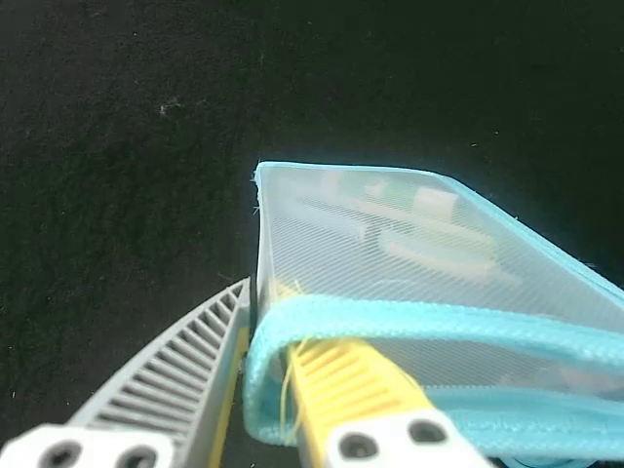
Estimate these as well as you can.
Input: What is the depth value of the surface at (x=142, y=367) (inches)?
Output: 3.6 inches.
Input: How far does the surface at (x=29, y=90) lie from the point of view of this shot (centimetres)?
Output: Looks like 37.9 centimetres.
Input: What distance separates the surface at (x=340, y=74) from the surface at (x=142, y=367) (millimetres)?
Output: Around 328 millimetres.
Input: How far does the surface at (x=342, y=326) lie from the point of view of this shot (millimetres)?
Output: 106 millimetres or so.
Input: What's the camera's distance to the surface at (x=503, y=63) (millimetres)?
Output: The surface at (x=503, y=63) sits about 368 millimetres away.
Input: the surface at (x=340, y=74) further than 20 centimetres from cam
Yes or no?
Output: yes
